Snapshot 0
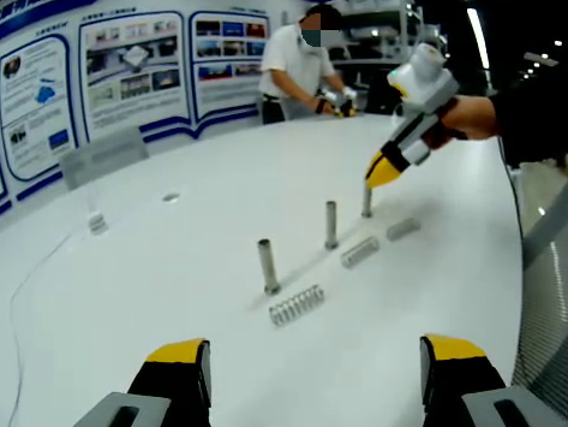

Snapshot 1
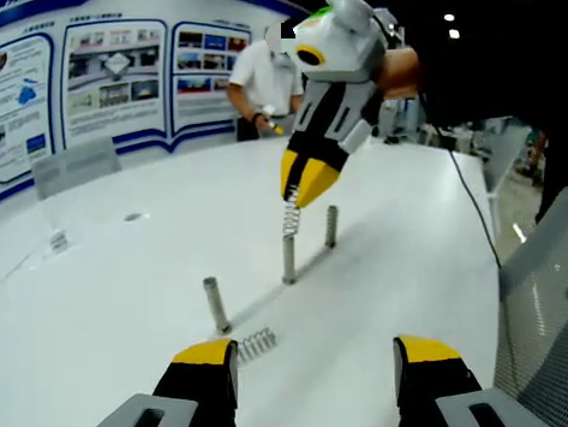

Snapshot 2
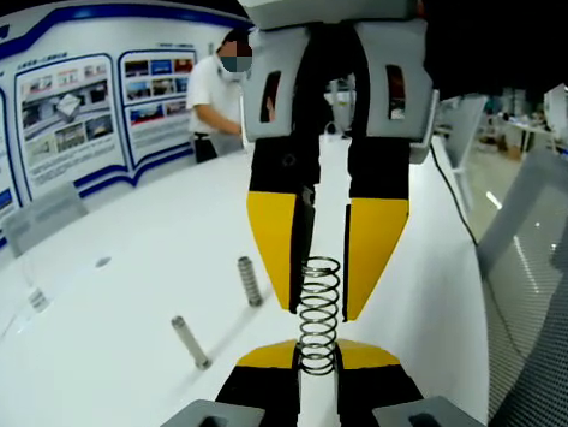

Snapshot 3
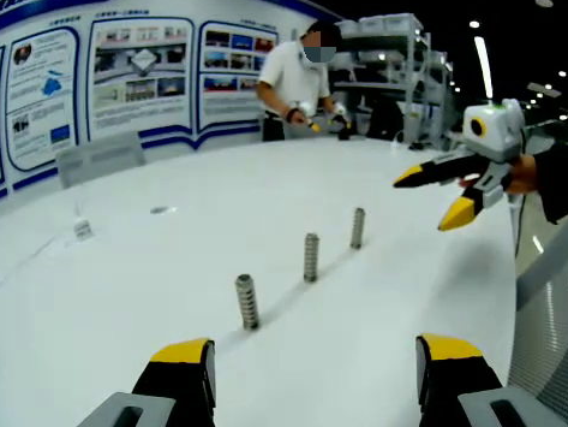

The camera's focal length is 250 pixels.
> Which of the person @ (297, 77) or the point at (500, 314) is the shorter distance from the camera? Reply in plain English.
Pretty sure it's the point at (500, 314).
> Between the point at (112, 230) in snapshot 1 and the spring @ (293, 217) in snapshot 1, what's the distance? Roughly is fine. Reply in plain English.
roughly 0.37 metres
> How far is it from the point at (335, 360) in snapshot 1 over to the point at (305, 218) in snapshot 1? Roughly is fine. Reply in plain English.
Looks like 0.28 metres.
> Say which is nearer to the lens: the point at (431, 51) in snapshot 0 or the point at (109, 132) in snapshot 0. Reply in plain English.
The point at (431, 51) in snapshot 0.
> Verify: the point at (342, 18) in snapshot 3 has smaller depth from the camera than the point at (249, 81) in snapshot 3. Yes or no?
no
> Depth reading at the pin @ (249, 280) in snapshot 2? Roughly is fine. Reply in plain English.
Its depth is about 0.25 metres.
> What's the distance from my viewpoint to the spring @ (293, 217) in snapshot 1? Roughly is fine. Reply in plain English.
Close to 0.24 metres.
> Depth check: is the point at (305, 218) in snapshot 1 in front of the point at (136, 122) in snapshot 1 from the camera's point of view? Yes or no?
yes
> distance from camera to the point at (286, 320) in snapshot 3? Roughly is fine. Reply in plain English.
0.23 metres.
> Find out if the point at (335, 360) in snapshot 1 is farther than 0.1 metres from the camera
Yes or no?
yes
